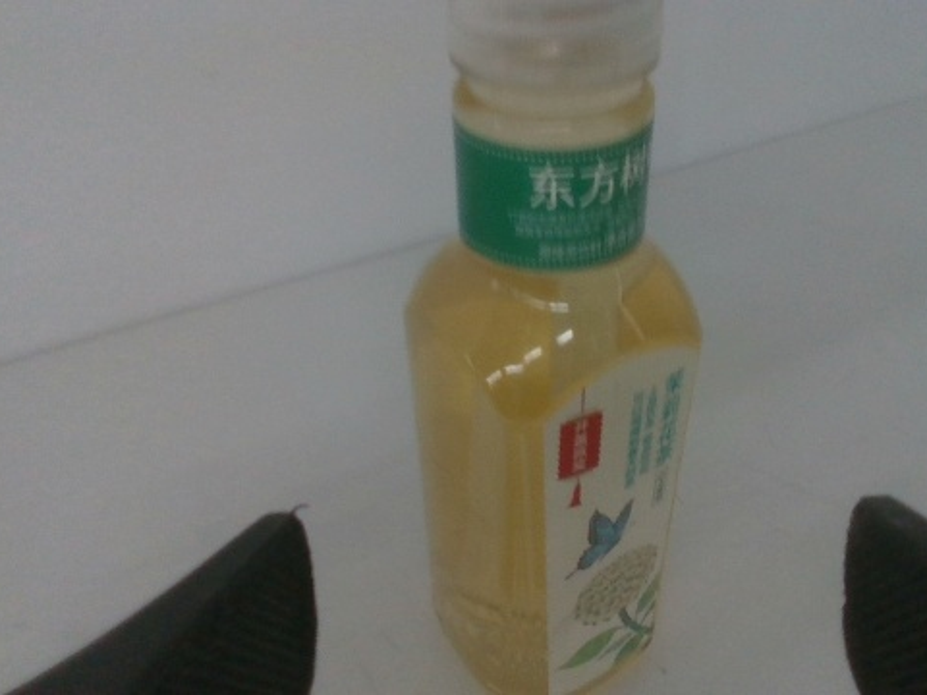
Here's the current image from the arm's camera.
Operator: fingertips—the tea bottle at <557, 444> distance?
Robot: 7.1 cm
